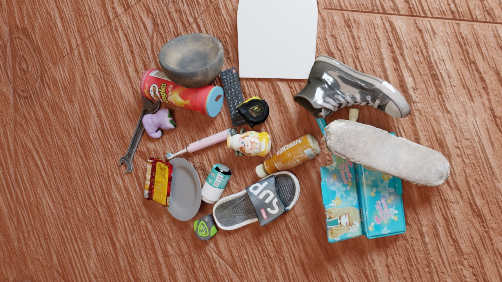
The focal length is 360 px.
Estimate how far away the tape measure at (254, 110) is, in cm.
89.8
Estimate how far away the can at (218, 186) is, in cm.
96.6
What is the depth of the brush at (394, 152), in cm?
74.4
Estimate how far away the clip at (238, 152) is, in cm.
94.5
